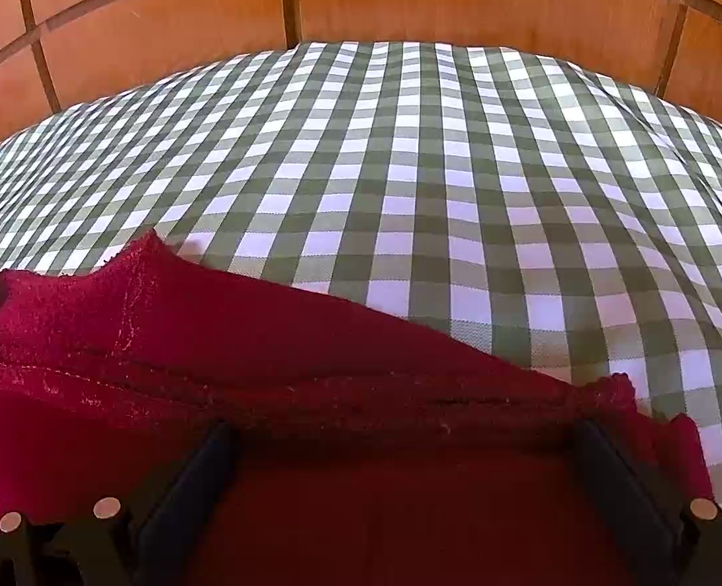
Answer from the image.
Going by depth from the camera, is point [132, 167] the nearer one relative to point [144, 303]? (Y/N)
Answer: N
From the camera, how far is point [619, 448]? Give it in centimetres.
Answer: 8
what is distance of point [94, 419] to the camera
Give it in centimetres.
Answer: 11
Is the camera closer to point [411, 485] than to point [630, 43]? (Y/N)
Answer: Y
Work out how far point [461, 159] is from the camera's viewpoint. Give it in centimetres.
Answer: 21
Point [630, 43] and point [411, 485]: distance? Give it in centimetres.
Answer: 44
